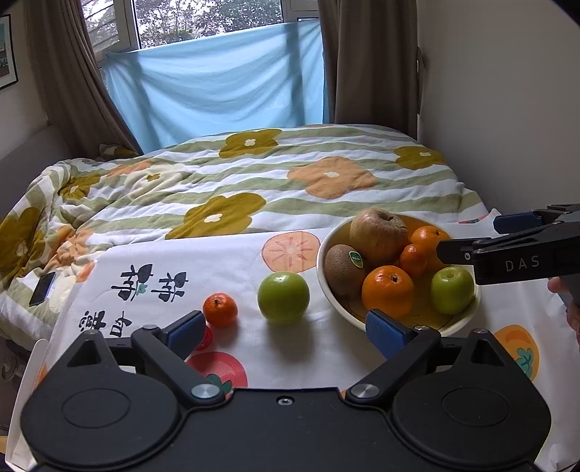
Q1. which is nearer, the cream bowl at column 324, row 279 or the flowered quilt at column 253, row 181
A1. the cream bowl

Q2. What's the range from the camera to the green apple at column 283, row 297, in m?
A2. 0.262 m

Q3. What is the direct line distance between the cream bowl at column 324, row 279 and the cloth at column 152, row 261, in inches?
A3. 10.3 in

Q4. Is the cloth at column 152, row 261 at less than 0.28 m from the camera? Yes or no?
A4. no

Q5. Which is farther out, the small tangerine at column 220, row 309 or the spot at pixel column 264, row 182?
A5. the spot at pixel column 264, row 182

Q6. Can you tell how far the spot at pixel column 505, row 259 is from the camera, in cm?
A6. 10.9 cm

